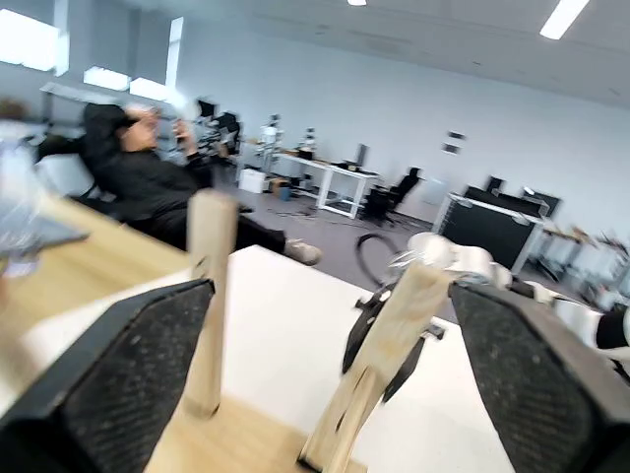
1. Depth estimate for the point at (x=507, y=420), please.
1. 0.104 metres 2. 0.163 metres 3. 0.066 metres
3.
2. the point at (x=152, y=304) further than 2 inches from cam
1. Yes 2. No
1.
